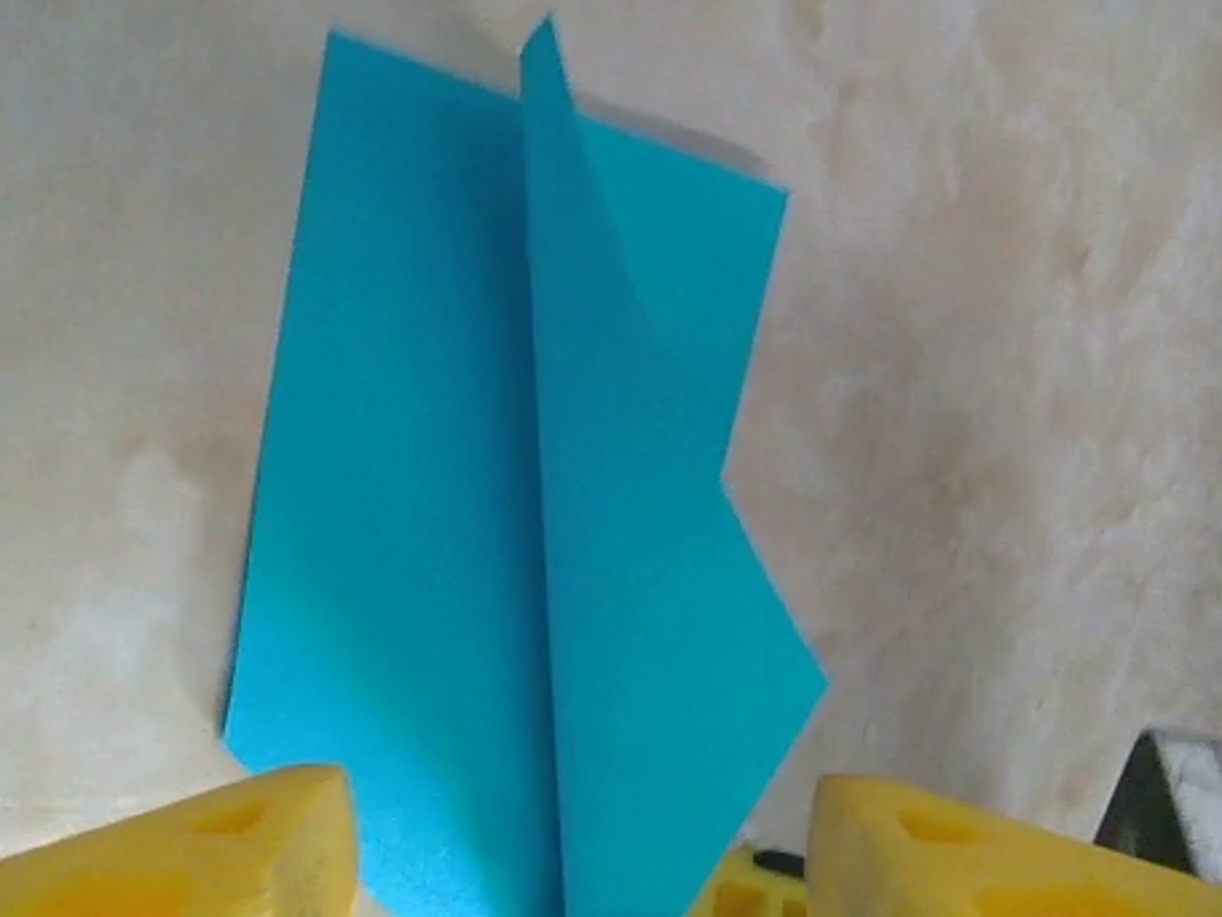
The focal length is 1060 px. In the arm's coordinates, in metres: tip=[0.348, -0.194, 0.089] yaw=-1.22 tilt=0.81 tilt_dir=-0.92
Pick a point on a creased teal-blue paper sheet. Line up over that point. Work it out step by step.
Creased teal-blue paper sheet: pixel (515, 540)
Spot straight below the gripper: (203, 593)
Error right in the picture: about 0.054 m
Error up in the picture: about -0.005 m, after correcting for the viewing angle (in raw pixels, the point is above the landing spot)
Picture right, in the arm's axes = (cos(yaw), sin(yaw)) = (cos(-1.22), sin(-1.22)) = (0.344, -0.939)
Picture up, in the arm's axes = (-sin(yaw), cos(yaw)) = (0.939, 0.344)
Move = error right * picture right + error up * picture up = 0.054 * (0.344, -0.939) + (-0.005) * (0.939, 0.344) = (0.014, -0.052) m
New position = tip + move = (0.348, -0.194) + (0.014, -0.052) = (0.362, -0.246) m
Distance to move = sqrt(0.014^2 + (-0.052)^2) = 0.054 m
Lined up before moving (within 0.02 m)? 0.054 >= 0.02, so no
